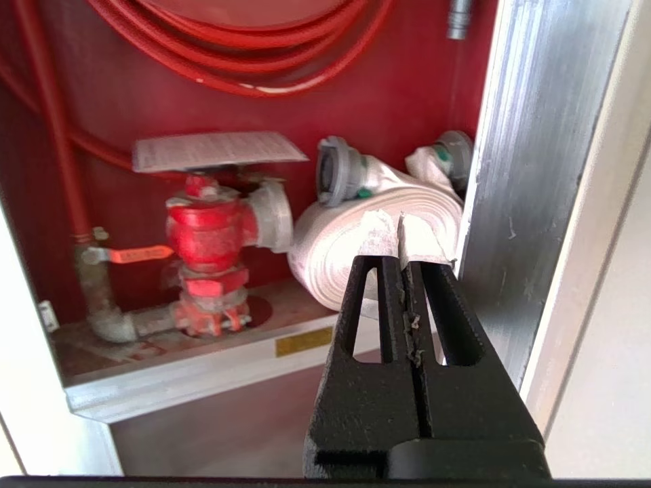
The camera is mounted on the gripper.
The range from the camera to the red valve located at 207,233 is 0.598 m.
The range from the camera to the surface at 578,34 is 0.479 m.
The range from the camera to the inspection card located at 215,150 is 0.571 m.
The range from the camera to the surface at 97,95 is 0.594 m.
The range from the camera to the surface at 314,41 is 0.591 m.
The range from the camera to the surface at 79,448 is 0.608 m.
